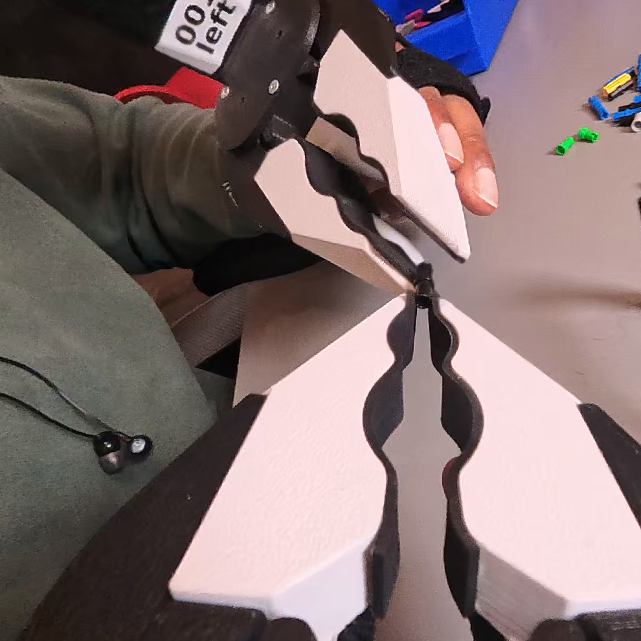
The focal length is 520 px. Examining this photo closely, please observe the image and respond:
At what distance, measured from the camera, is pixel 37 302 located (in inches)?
12.21

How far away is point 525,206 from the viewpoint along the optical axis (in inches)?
11.18

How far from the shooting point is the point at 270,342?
0.34 metres

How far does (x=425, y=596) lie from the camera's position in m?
0.17

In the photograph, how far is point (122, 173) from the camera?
447mm

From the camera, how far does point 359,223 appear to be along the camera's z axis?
0.581 ft

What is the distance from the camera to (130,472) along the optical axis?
28.1cm

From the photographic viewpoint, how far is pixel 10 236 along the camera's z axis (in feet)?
1.10

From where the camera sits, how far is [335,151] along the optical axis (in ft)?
0.77
